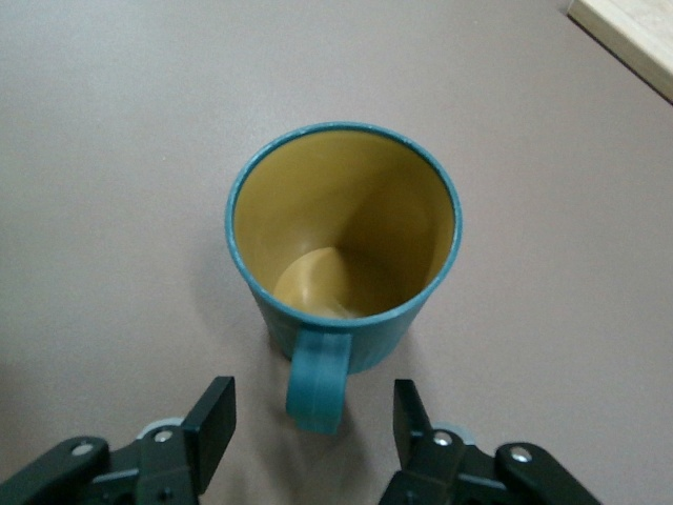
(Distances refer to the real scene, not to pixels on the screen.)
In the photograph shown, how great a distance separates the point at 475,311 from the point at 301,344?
13.4cm

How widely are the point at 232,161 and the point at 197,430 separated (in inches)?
7.61

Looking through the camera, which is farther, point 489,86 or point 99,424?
point 489,86

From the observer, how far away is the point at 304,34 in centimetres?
33.7

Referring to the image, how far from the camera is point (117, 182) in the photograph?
0.261m

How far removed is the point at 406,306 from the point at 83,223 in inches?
8.49

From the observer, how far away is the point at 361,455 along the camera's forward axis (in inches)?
7.60

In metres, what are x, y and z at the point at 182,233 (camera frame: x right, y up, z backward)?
(-0.095, 0.014, -0.245)

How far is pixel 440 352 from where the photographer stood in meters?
0.218

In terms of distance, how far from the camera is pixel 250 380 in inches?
8.15

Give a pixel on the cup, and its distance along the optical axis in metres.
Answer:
[347, 210], 0.212 metres

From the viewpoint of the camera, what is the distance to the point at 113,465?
0.353 feet

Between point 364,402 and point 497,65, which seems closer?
point 364,402

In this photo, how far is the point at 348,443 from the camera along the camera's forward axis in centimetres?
19.5

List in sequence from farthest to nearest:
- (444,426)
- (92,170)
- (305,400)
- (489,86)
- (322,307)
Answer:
(489,86), (92,170), (322,307), (444,426), (305,400)

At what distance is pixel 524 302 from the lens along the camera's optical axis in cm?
23.2

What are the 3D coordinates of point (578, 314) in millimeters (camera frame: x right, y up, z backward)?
(136, -32, -229)

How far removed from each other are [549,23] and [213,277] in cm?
35.7
